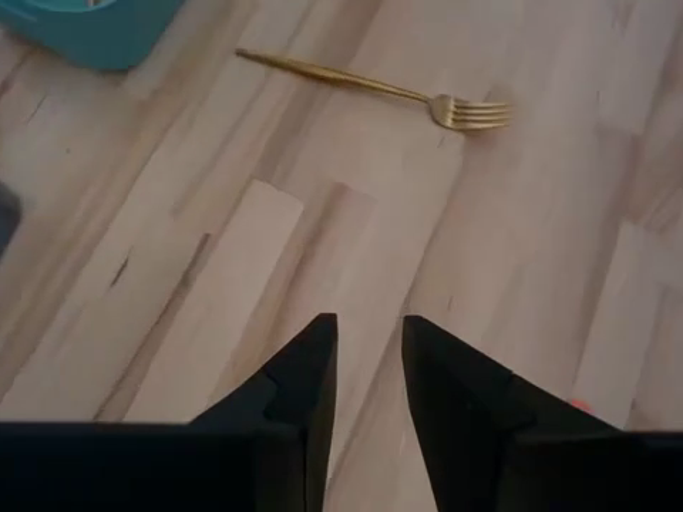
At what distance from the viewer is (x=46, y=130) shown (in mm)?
318

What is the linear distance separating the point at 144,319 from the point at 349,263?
5.61 inches

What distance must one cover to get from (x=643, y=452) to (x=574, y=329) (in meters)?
0.344

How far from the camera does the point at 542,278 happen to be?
1.146ft

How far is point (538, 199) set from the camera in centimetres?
36.4

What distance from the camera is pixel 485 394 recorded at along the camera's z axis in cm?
6.8

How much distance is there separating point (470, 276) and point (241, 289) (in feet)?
0.544

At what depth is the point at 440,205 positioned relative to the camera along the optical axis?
13.79 inches

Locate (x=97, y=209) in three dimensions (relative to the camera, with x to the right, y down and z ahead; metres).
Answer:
(-0.166, -0.032, 0.311)

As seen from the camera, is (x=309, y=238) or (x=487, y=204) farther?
(x=487, y=204)

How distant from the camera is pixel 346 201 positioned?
34.0 cm

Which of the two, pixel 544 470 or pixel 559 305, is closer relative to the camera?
pixel 544 470

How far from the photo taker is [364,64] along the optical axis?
368 mm

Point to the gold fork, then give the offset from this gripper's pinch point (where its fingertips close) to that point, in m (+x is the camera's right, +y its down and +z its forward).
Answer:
(374, 86), offset (0.017, -0.152, 0.250)

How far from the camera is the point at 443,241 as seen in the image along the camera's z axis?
34.4 centimetres

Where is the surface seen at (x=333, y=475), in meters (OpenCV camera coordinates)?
(-0.005, 0.142, 0.295)

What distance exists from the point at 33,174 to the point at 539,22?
0.422 metres

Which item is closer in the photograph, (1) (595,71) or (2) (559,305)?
(2) (559,305)
